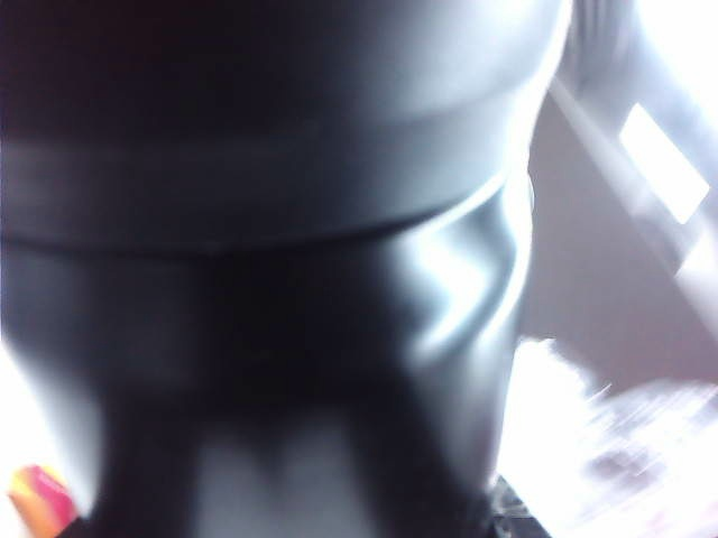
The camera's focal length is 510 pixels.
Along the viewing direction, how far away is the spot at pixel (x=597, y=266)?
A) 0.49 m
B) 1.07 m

A) 0.49 m

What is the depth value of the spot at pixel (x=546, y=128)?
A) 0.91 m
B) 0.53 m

B) 0.53 m

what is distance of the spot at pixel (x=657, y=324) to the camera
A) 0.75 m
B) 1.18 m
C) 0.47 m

C) 0.47 m

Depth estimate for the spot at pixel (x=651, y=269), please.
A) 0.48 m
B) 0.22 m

A) 0.48 m

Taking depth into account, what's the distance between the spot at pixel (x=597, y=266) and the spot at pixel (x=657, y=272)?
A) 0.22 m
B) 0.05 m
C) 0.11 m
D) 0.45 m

B) 0.05 m

